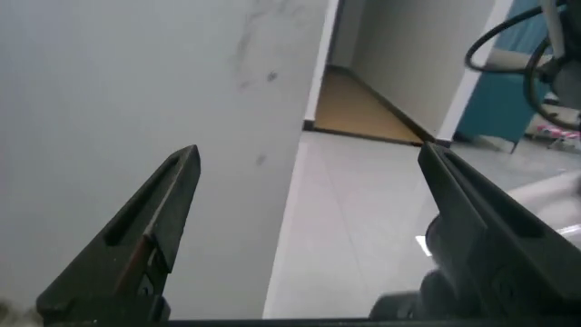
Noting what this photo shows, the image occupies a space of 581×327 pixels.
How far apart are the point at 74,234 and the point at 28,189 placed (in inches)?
3.38

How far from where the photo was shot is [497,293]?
0.075m

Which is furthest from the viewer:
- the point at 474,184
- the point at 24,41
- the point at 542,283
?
the point at 24,41

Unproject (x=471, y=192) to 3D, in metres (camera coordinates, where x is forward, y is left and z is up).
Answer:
(0.089, -0.056, -0.008)

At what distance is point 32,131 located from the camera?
0.351 m

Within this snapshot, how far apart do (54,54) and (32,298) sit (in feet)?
1.260

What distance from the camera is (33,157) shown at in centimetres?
36.4

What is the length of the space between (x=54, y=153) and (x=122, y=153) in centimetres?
7.8

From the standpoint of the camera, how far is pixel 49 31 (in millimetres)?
310

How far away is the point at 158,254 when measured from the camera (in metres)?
0.081

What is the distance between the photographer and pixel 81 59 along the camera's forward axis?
1.072 feet

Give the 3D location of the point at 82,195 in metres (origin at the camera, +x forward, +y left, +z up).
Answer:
(0.399, 0.277, -0.040)

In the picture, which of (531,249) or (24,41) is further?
(24,41)

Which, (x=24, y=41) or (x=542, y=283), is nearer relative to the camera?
(x=542, y=283)

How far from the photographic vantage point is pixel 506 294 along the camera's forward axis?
0.237 ft

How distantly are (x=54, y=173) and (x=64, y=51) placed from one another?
0.156 m

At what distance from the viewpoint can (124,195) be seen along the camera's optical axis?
1.349 ft

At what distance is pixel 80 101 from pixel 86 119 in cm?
2.2

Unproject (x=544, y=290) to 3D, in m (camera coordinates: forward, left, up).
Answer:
(0.063, -0.055, -0.027)

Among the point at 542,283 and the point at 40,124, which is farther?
the point at 40,124

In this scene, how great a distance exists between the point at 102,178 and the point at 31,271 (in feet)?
0.645

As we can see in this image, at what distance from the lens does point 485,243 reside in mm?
78

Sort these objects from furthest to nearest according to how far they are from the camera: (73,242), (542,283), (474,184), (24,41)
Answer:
(73,242)
(24,41)
(474,184)
(542,283)
